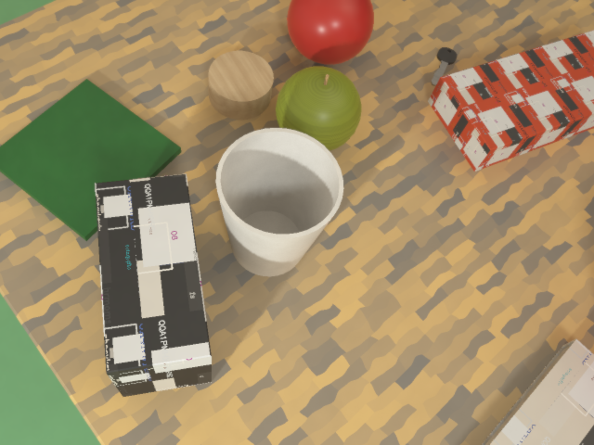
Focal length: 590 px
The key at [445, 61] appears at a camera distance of 58.6 cm.
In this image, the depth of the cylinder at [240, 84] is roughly 51.2 cm.
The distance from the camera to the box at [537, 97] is 53.5 cm.
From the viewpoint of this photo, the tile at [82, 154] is 48.2 cm away.
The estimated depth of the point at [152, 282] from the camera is 36.9 cm.
